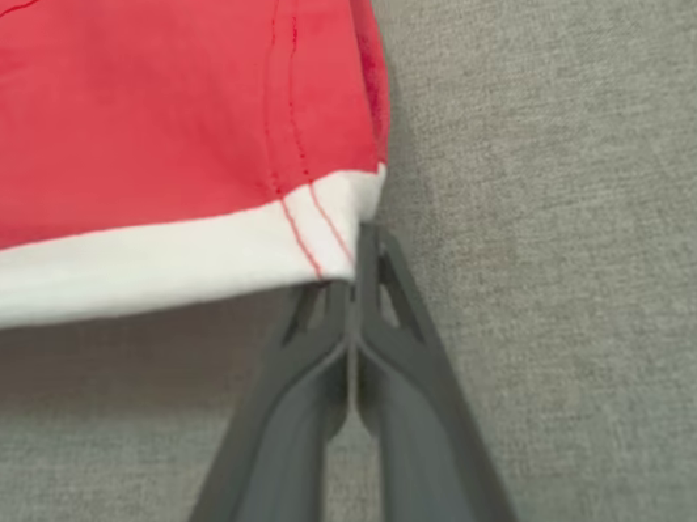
**Question:** The spot at pixel (681, 51) and the garment at (13, 102): distance? Measure in cm.
**Answer:** 19.0

**Question:** Need depth of the garment at (13, 102) from the camera. Measure in cm.
**Answer:** 19.5

**Question:** Find the distance between the spot at pixel (135, 512) and the camera. Measure in cm.
**Answer:** 13.9

**Question:** How much distance separates the camera from the spot at pixel (151, 521)? Measure in cm.
**Answer:** 13.8

**Question:** How much distance separates the camera from the spot at pixel (131, 359)? Measure in cm.
**Answer:** 15.5

**Question:** How far does the spot at pixel (681, 51) lie from the point of view of this shot? Measure in cm.
**Answer:** 14.6

**Question:** Depth check: is the spot at pixel (267, 161) in front of the spot at pixel (650, 508) from the camera's point of view? Yes or no?
**Answer:** no

